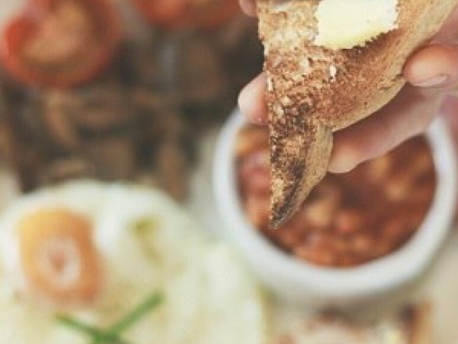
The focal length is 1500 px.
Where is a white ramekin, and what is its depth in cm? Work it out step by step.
Position in the image: (336, 278)
Edge pixels: (225, 235), (447, 231)
Span in pixels = √((447 − 225)² + (235 − 231)²) = 222 px
Real span ≈ 9.4 cm
Distance from the camera = focal length × real span / span in pixels = 1500 × 9.4 / 222 = 63.5 cm
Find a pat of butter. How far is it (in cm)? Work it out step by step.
Position in the image: (355, 19)
Edge pixels: (316, 32), (397, 5)
Span in pixels = √((397 − 316)² + (32 − 5)²) = 85 px
Real span ≈ 2.8 cm
Distance from the camera = focal length × real span / span in pixels = 1500 × 2.8 / 85 = 49.4 cm
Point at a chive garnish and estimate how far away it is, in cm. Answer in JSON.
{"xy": [115, 334], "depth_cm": 63.4}
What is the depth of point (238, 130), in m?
0.657
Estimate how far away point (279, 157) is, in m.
0.497
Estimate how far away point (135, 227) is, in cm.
66.4
